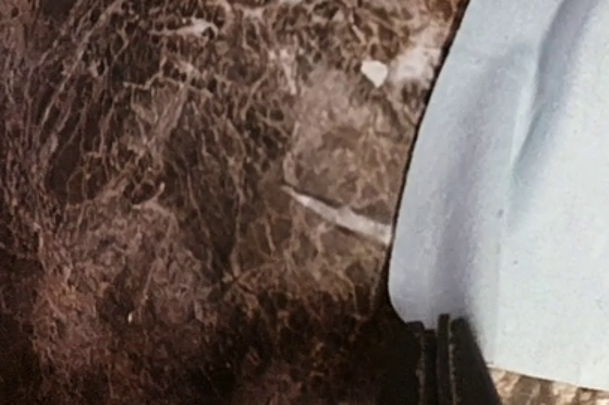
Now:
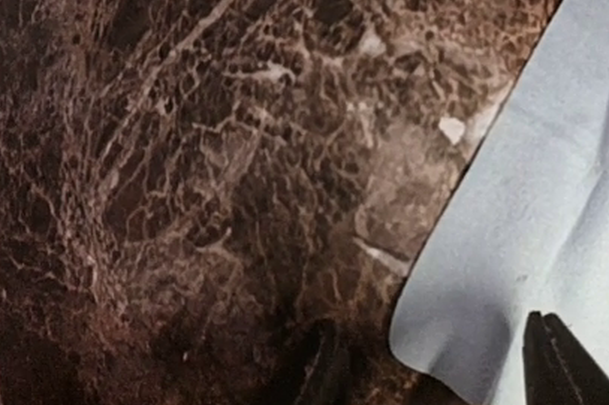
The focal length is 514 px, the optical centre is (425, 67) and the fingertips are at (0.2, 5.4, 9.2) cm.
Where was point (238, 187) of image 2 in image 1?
[168, 142]
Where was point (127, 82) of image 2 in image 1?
[62, 48]
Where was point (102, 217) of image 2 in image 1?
[44, 182]
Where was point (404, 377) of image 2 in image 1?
[348, 329]
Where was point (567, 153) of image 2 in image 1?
[512, 89]
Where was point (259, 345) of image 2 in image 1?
[200, 302]
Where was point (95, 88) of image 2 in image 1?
[33, 57]
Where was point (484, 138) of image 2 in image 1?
[426, 80]
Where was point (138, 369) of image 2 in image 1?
[87, 335]
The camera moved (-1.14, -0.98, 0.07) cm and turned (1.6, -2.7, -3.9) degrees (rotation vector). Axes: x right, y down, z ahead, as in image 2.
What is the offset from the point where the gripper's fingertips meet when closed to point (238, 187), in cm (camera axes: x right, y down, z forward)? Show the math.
In image 1: (168, 142)
Lens distortion: large, but it mostly cancels out here
With the camera's turn undone = (168, 142) rotated by (-1.6, 2.7, 3.9) degrees = (192, 138)
Parallax in y = 138 - 187 = -49 px
Pixels from centre = 138 - 67 = 71 px
Depth = (focal length · move down - pixels from centre · move ahead) / parallax = (514 · (-0.98) - 71 · 0.07) / (-49) = (-503.72 - 4.97) / (-49) = -508.69 / (-49) = 10.4 cm
Right of the camera ≈ -4.0 cm
Down from the camera ≈ 2.6 cm
Offset = (right, down, depth) - fingertips = (-4.0, 2.6, 10.4) - (0.2, 5.4, 9.2) = (-4.2, -2.8, 1.2) cm
Would closing now pinch that exact spot? no
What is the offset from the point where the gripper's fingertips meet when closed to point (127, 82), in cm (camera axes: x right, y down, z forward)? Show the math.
In image 1: (62, 48)
Lens distortion: too large to triangulate
Depth ≈ 9.5 cm
Right of the camera ≈ -6.2 cm
Down from the camera ≈ 0.3 cm
Offset = (right, down, depth) - fingertips = (-6.2, 0.3, 9.5) - (0.2, 5.4, 9.2) = (-6.4, -5.1, 0.3) cm
Would closing now pinch that exact spot? no
